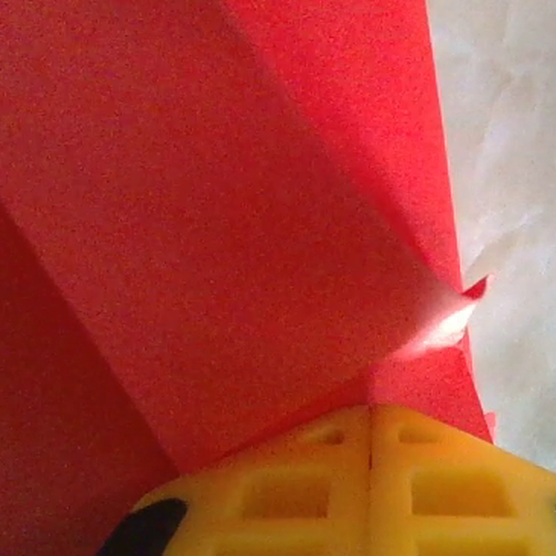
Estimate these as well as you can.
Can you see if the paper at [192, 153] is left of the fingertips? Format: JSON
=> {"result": true}
